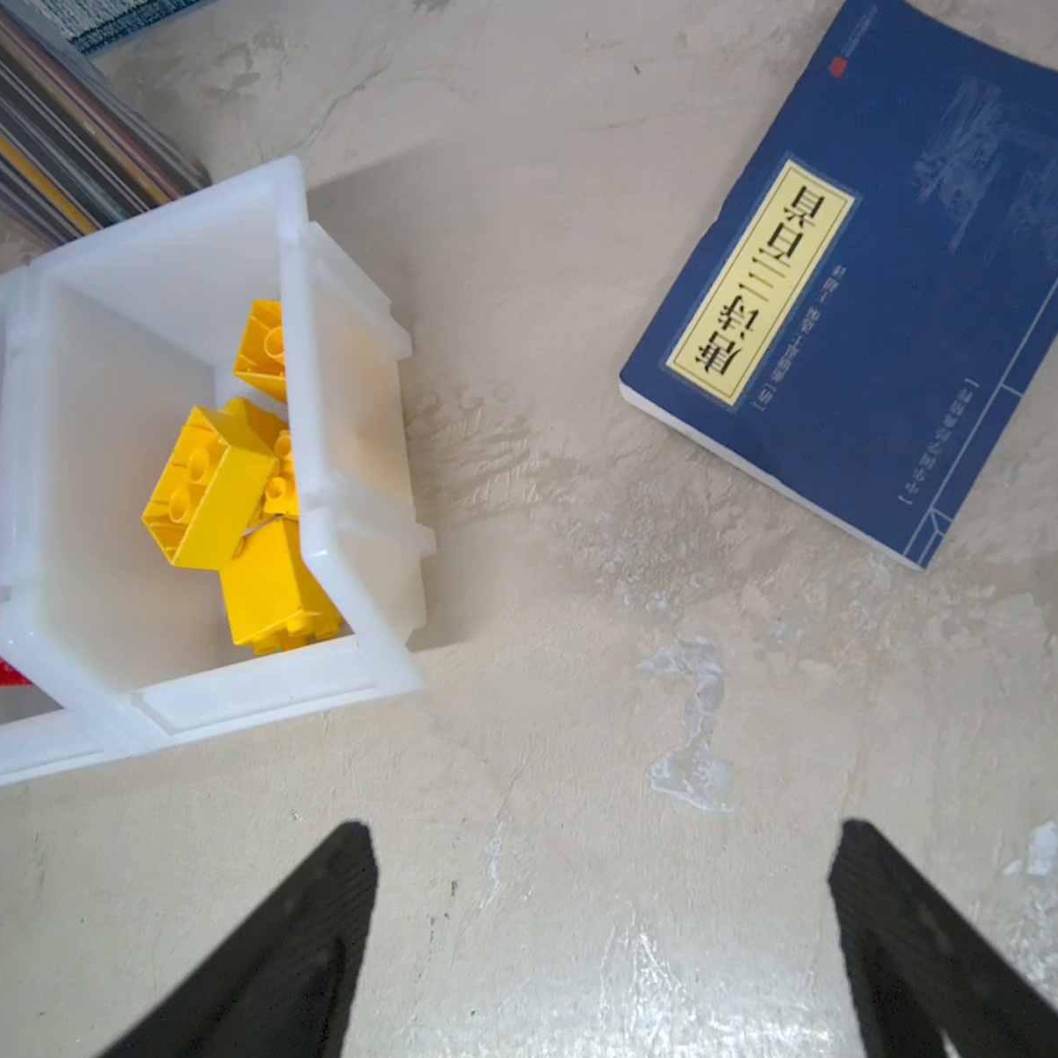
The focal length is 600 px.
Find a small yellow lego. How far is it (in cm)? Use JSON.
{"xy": [221, 470], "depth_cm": 21.5}
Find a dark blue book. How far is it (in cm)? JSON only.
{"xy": [853, 330], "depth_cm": 22.5}
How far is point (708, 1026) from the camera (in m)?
0.205
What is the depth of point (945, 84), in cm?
23.4
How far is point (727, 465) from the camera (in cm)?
24.0
